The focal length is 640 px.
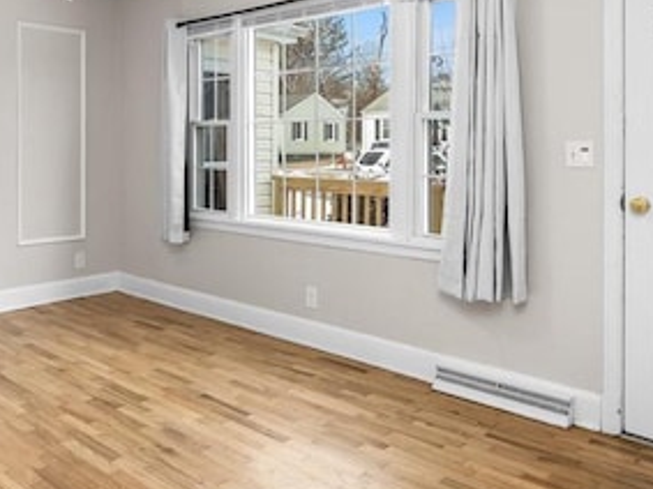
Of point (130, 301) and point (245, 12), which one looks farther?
point (130, 301)

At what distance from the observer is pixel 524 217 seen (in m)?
3.18

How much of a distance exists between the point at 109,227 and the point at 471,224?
3333 mm

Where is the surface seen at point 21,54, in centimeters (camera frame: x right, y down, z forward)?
(-237, -147, 459)

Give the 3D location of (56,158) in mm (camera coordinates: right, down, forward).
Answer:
(-2195, -704, 4929)

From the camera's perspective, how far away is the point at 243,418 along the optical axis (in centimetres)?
308

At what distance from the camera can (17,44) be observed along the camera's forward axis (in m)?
4.55

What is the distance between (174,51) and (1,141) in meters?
1.49

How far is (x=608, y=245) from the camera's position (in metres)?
3.01

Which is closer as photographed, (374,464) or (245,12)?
(374,464)

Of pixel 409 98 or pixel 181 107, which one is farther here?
pixel 181 107

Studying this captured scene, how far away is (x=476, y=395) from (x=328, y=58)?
216cm

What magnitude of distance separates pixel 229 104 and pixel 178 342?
5.66ft

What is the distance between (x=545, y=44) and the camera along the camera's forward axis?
306 cm

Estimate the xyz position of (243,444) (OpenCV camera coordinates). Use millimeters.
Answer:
(-370, 830, 2830)

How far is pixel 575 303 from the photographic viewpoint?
3.14 m

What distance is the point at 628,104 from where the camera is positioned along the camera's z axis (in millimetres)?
2877

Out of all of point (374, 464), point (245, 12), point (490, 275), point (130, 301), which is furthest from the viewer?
point (130, 301)

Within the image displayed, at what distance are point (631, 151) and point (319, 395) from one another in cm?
185

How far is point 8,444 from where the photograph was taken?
270 centimetres

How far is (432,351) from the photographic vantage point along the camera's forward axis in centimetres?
363

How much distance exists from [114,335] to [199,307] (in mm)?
763

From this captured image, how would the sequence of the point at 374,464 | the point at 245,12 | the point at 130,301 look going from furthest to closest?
the point at 130,301 → the point at 245,12 → the point at 374,464
